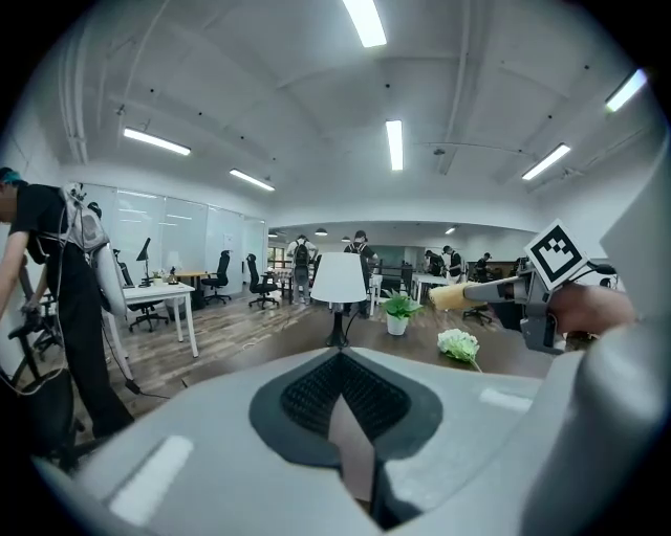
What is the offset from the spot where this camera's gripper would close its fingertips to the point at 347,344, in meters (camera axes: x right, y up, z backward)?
(0.032, -0.247, -0.486)

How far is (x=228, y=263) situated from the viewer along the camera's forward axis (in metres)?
3.230

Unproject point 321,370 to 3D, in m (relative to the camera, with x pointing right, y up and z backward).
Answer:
(-0.009, -0.059, -0.084)

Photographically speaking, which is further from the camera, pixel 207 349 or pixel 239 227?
pixel 239 227

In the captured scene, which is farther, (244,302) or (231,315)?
(244,302)

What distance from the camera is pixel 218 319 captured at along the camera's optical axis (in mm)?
2235

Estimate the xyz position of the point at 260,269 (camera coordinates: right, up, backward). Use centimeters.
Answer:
(-239.9, 0.7, -466.5)

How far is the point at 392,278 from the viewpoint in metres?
4.299

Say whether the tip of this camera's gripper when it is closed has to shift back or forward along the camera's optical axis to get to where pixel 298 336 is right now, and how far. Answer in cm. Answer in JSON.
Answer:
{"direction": "forward", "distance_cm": 53.5}

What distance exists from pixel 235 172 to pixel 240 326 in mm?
2970

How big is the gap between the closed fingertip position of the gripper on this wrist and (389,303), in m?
0.621

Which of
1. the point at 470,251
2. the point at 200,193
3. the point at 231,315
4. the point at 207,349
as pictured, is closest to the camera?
the point at 207,349

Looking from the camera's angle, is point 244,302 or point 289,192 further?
point 289,192

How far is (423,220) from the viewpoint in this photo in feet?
10.888

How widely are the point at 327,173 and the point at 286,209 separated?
64.49 inches

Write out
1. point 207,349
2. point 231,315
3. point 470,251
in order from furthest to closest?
point 470,251 > point 231,315 > point 207,349

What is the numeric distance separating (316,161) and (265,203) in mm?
2232

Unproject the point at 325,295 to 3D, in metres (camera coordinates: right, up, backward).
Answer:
(-0.040, -0.087, -0.526)

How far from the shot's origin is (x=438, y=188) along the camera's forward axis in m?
3.079

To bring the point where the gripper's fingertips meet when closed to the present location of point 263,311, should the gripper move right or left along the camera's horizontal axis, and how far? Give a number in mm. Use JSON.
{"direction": "left", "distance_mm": 1461}

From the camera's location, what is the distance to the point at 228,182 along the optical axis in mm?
3440

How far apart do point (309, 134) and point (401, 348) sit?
381.1 cm

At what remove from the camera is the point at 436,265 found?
12.597 feet

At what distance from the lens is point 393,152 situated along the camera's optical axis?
200.8cm

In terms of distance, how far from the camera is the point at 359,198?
147.72 inches

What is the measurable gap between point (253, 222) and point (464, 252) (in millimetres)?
6369

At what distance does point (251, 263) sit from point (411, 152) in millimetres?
4094
